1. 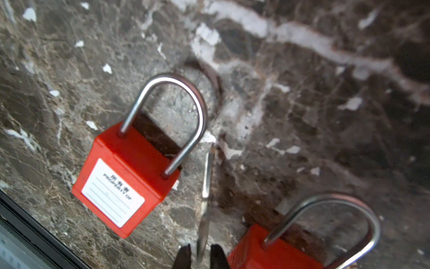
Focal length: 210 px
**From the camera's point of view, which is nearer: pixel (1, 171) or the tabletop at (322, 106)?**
the tabletop at (322, 106)

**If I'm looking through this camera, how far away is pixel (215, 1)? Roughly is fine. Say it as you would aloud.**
seven centimetres

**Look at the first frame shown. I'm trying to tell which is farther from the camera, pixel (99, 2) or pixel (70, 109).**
pixel (70, 109)

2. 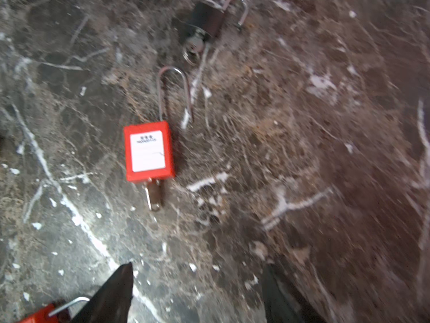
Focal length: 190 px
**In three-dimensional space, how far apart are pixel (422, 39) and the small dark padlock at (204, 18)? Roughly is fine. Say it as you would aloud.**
twenty-two centimetres

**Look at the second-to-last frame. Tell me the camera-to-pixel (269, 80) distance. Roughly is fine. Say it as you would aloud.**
eight centimetres

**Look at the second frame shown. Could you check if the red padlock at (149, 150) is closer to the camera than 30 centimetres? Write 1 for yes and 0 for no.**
1

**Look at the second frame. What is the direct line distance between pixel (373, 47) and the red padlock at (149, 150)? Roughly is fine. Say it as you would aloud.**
twenty-four centimetres

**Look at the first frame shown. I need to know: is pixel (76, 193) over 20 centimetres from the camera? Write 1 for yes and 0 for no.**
0

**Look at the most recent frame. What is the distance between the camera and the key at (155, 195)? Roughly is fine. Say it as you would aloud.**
seventeen centimetres

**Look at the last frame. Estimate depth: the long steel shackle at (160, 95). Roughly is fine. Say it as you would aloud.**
nineteen centimetres

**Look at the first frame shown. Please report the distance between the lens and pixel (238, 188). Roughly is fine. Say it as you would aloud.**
ten centimetres

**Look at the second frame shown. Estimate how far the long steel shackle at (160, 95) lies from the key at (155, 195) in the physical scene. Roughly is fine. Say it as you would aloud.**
nine centimetres

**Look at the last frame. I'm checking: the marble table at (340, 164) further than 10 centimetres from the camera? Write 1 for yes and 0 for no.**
1

